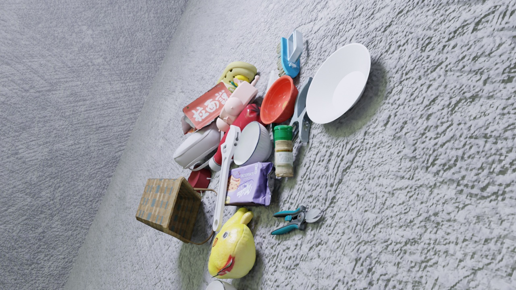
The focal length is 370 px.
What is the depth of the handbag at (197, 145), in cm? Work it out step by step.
Opposite edges: (176, 162), (217, 128)
Actual size parallel to the image plane ≈ 17.9 cm
Size in pixels = sqrt((217 - 176)^2 + (162 - 128)^2) = 53 px
Distance from the camera = focal length * actual size / size in pixels = 370 * 17.9 / 53 = 125.0 cm
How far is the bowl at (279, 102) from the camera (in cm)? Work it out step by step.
Opposite edges: (285, 75), (274, 123)
Actual size parallel to the image plane ≈ 12.1 cm
Size in pixels = sqrt((285 - 274)^2 + (123 - 75)^2) = 49 px
Distance from the camera = focal length * actual size / size in pixels = 370 * 12.1 / 49 = 91.4 cm
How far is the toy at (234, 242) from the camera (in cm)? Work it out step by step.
Opposite edges: (239, 208), (239, 278)
Actual size parallel to the image plane ≈ 15.6 cm
Size in pixels = 278 - 208 = 70 px
Distance from the camera = focal length * actual size / size in pixels = 370 * 15.6 / 70 = 82.5 cm
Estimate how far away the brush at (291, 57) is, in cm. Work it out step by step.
Opposite edges: (295, 30), (288, 76)
Actual size parallel to the image plane ≈ 12.0 cm
Size in pixels = sqrt((295 - 288)^2 + (76 - 30)^2) = 47 px
Distance from the camera = focal length * actual size / size in pixels = 370 * 12.0 / 47 = 94.5 cm
